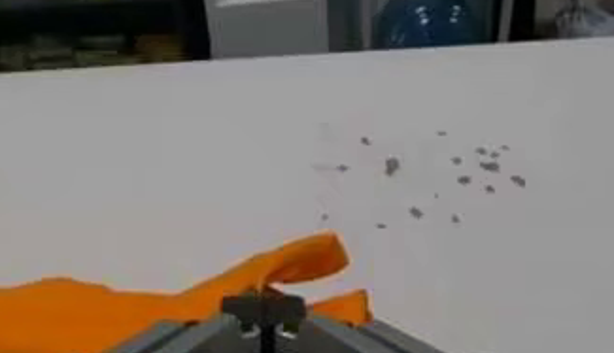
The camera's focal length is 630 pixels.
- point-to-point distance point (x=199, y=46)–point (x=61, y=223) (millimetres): 1513
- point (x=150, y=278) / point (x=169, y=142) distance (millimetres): 126
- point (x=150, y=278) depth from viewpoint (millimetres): 321
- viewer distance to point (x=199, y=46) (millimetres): 1805
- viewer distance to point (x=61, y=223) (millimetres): 359
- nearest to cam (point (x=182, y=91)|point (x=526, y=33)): point (x=182, y=91)
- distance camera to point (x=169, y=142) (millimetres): 420
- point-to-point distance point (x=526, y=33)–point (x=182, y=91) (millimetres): 1479
